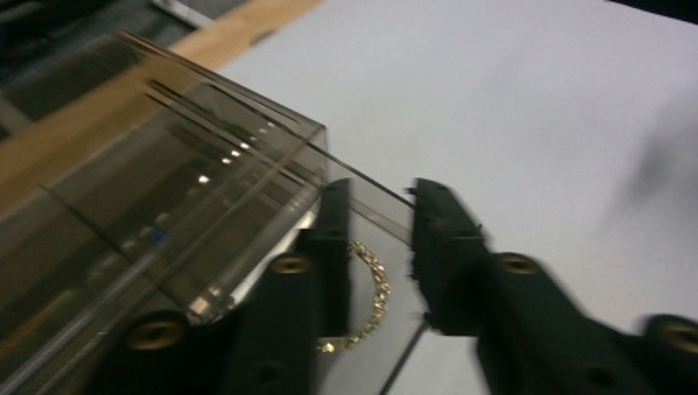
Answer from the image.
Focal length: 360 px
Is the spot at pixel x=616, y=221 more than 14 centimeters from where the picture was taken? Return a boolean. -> true
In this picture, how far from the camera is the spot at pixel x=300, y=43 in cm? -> 35.0
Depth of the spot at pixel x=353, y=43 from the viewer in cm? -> 34.8
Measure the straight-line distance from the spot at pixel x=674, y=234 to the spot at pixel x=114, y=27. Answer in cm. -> 185.7
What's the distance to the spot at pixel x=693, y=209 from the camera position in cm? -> 23.7
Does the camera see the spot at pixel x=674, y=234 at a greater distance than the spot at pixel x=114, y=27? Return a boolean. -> false
